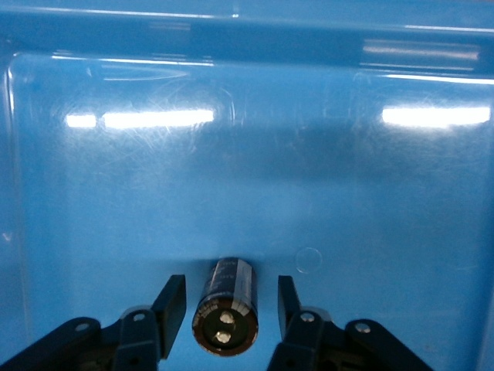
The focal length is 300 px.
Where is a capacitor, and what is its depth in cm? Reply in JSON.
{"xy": [225, 326], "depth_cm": 13.5}
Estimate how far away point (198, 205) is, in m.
0.172
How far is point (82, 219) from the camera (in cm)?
17.4
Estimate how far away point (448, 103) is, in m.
0.162
